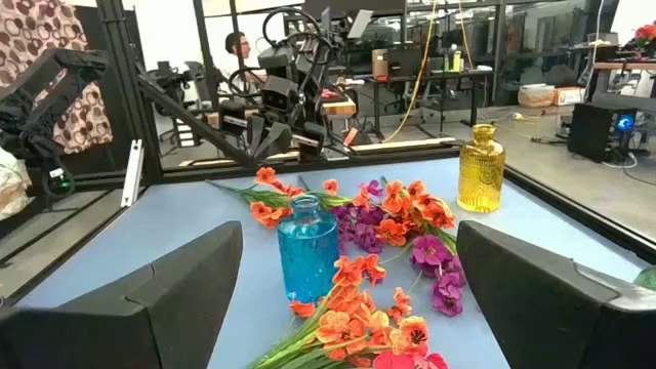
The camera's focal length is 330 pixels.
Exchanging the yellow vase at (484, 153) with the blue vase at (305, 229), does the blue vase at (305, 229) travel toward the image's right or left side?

Right

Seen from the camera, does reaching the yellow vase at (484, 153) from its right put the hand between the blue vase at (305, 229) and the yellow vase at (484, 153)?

No

